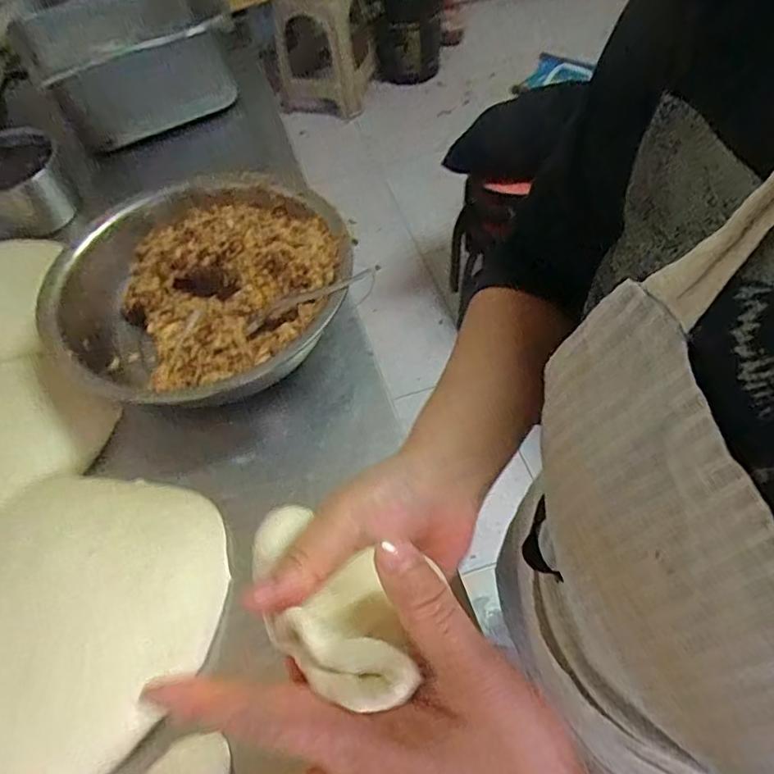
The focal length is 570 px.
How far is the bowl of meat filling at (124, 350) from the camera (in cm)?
70.3
